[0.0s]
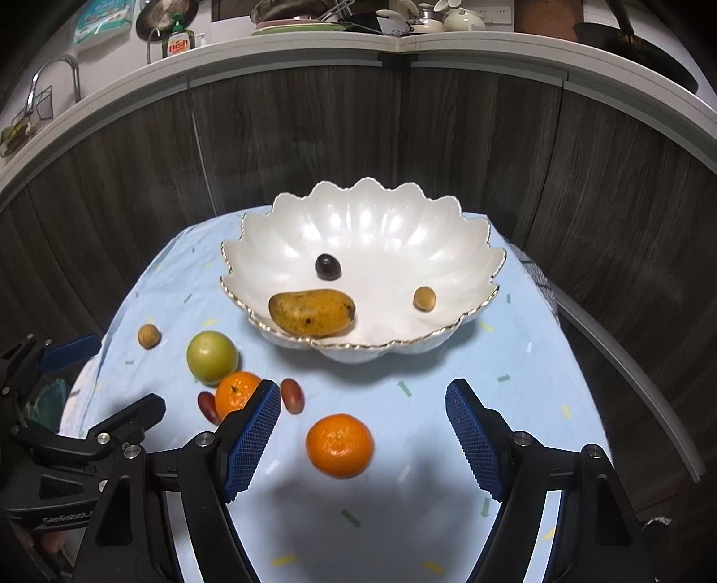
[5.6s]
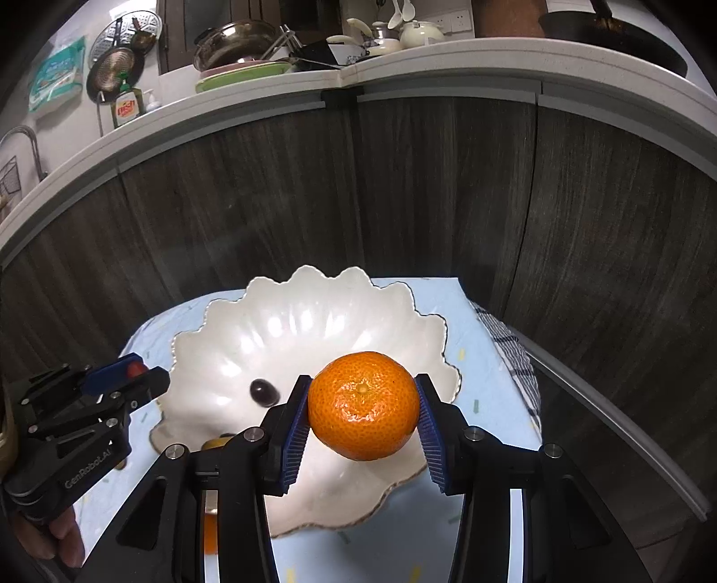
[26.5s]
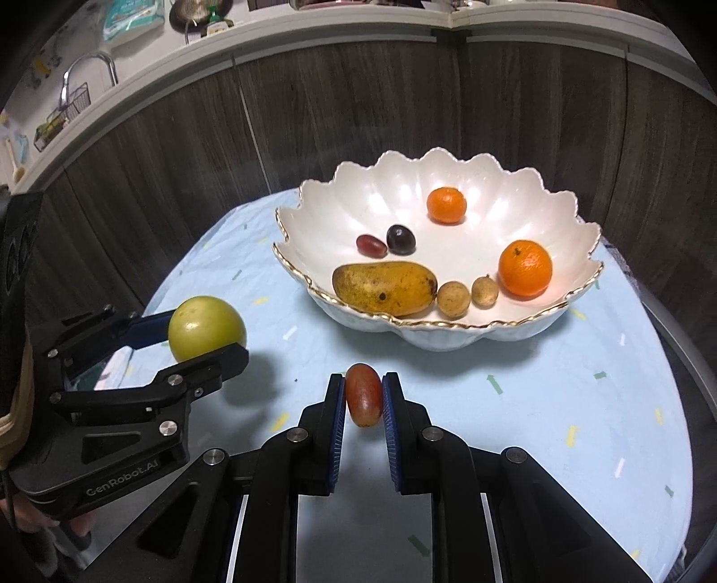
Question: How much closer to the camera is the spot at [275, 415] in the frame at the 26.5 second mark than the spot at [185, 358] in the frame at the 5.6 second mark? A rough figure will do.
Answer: 8 centimeters

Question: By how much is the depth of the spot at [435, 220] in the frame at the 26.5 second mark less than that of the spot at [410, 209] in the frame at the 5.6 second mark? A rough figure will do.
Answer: 16 centimeters

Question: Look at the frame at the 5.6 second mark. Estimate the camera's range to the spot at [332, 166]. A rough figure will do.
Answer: 50 centimeters

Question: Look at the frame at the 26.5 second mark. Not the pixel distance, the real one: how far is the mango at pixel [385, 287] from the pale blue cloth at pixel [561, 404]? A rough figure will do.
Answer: 14 centimeters

